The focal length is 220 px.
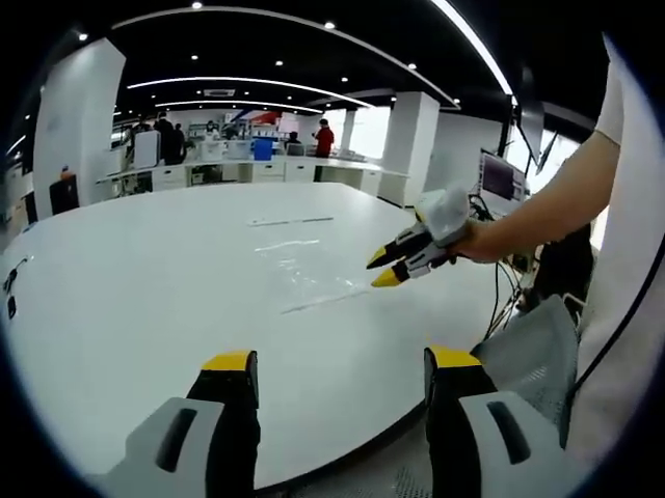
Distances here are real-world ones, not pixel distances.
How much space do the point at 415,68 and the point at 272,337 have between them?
4.184 meters

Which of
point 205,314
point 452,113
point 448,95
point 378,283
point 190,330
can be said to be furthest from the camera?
point 452,113

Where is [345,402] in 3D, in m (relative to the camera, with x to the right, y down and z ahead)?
(0.007, 0.173, 0.203)

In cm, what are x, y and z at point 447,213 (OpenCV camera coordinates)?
(13.9, -4.6, 25.4)

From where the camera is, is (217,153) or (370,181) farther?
(370,181)

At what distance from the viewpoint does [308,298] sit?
0.361 m

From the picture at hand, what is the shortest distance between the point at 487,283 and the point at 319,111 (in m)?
6.918

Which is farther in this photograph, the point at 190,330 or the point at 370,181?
the point at 370,181

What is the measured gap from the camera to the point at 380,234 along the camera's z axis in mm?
682

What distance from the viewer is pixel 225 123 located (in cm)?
520.0

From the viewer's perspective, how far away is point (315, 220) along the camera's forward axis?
0.701m

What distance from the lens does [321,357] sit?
0.258 m

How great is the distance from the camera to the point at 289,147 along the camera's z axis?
410.8cm

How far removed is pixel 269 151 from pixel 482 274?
8.790 ft

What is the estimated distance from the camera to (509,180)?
74.2cm

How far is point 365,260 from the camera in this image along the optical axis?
51.0cm

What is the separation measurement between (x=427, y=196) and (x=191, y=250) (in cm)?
48.6

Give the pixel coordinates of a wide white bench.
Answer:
[135,301]
